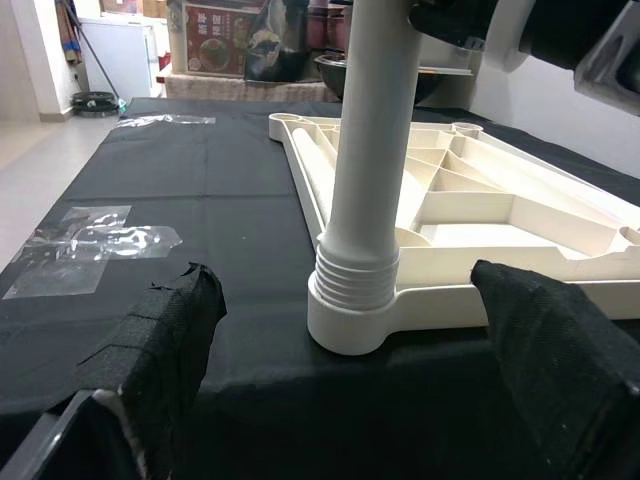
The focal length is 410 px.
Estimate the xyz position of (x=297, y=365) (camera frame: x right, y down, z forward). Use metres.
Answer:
(-0.016, 0.082, 0.258)

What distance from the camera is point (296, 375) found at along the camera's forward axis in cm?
25.1

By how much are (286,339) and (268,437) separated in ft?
0.20

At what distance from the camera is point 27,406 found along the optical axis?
21.6cm

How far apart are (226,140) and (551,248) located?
517mm

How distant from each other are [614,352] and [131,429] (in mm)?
75

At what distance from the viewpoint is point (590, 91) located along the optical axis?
14.6cm

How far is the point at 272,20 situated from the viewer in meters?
1.30

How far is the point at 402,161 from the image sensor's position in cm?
21.7

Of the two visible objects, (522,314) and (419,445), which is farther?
(419,445)

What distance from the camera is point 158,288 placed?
0.09 metres

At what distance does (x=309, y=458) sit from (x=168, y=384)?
0.22 meters

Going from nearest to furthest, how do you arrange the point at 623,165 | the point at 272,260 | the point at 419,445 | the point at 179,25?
the point at 419,445, the point at 272,260, the point at 623,165, the point at 179,25

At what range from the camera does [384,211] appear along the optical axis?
0.734 ft

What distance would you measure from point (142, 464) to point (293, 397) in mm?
195

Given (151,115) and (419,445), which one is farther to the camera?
(151,115)

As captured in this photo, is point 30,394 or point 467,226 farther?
point 467,226

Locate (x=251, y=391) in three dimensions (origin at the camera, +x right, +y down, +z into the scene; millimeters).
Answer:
(-43, 93, 243)

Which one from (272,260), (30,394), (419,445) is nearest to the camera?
(30,394)

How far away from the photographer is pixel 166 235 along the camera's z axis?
384 mm

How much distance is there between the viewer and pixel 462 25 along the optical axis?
16.1 centimetres

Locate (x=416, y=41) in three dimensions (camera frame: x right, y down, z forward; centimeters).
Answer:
(4.4, -9.1, 18.9)

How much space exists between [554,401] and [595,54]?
12.8 centimetres
